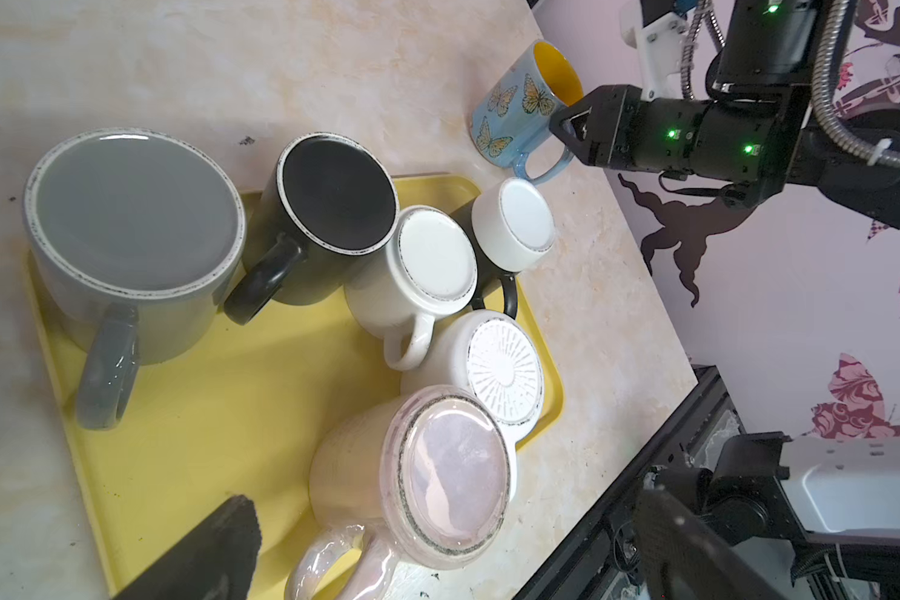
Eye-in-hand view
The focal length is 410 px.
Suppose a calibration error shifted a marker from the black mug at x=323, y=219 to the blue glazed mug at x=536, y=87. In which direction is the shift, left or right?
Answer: right
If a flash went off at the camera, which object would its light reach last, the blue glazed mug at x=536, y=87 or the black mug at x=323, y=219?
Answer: the blue glazed mug
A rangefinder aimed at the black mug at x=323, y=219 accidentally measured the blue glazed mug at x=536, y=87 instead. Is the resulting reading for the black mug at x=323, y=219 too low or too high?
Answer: too high
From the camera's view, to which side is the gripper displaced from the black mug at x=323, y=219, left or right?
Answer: right
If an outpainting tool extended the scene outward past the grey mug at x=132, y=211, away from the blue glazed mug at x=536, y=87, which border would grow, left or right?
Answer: left
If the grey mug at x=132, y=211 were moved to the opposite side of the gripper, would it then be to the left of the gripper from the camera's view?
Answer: no
